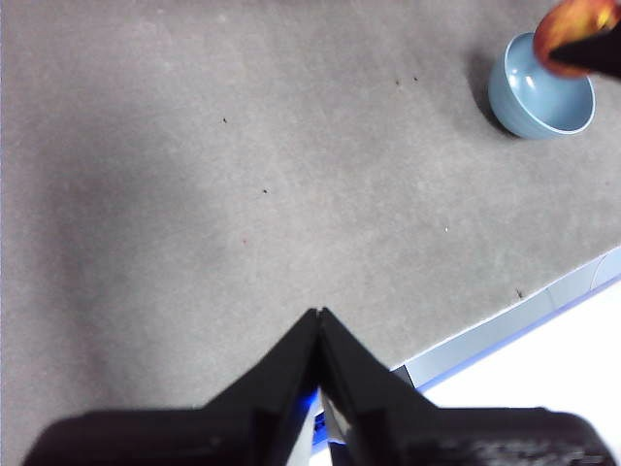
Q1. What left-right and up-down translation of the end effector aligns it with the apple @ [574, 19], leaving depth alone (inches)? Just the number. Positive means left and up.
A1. [-8.0, +4.2]

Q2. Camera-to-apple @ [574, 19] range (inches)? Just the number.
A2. 13.8

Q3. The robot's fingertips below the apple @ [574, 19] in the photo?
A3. yes

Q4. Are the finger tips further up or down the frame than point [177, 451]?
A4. up

